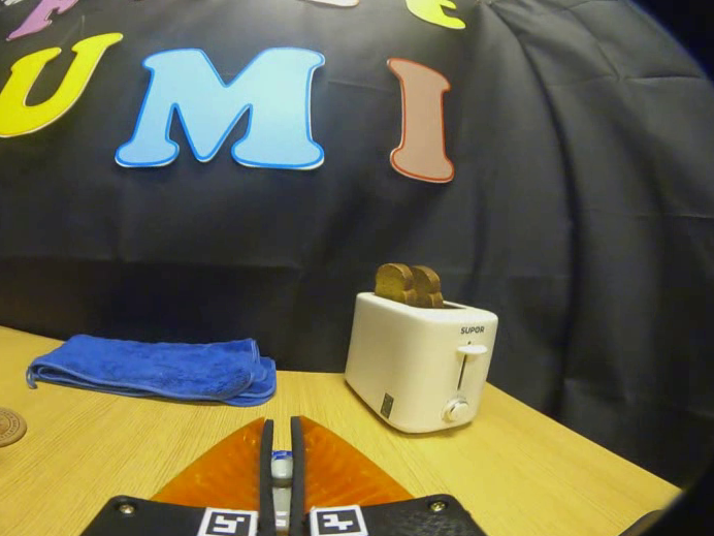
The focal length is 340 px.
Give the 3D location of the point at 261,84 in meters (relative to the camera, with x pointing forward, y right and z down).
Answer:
(0.496, -0.150, -0.382)

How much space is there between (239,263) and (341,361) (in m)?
0.260

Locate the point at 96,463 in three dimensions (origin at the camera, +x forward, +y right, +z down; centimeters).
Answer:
(17.0, -21.3, 19.8)

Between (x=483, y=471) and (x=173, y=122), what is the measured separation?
70.3 centimetres

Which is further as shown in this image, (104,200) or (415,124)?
(415,124)

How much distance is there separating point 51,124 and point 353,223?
2.018ft

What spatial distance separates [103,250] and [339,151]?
44.7cm

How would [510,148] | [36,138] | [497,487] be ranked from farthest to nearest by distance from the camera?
[510,148], [36,138], [497,487]

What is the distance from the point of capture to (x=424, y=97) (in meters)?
0.602

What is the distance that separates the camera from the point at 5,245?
0.341 m

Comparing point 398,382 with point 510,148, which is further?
point 510,148

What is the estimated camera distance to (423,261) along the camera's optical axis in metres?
0.598

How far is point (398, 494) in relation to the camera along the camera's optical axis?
0.079m

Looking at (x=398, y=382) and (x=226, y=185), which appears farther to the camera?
(x=226, y=185)

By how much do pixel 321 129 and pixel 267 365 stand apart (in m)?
0.461

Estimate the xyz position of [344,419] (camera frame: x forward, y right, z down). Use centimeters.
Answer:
(37.2, -0.7, 21.2)

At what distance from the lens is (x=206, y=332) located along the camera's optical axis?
49.3cm

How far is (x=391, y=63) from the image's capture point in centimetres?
58.3

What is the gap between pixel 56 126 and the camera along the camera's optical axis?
0.360 meters

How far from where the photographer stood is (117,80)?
1.322 ft

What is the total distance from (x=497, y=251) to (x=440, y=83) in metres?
0.429

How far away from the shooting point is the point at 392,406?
1.128 ft

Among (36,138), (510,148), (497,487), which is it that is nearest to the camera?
(497,487)
